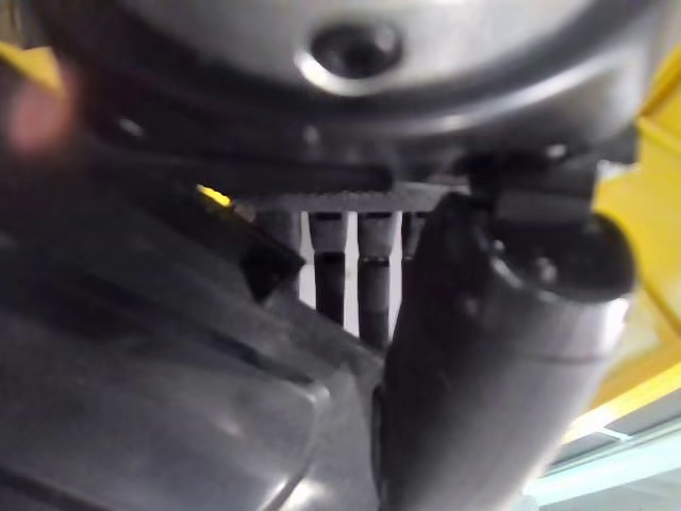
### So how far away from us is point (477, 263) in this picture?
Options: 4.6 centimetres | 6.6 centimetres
4.6 centimetres

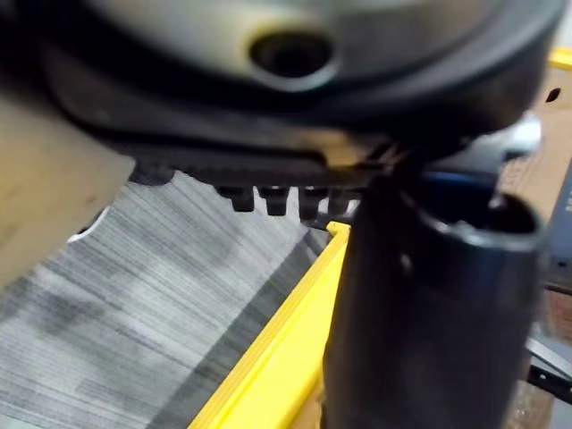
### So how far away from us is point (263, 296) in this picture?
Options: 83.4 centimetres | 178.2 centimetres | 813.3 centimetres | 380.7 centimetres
83.4 centimetres

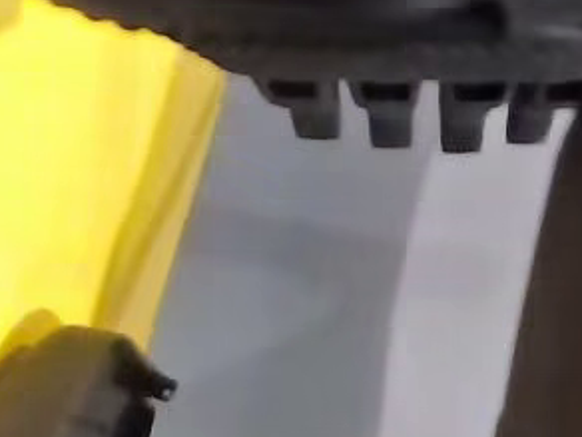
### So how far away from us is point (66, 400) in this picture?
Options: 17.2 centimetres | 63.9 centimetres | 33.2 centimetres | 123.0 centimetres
33.2 centimetres

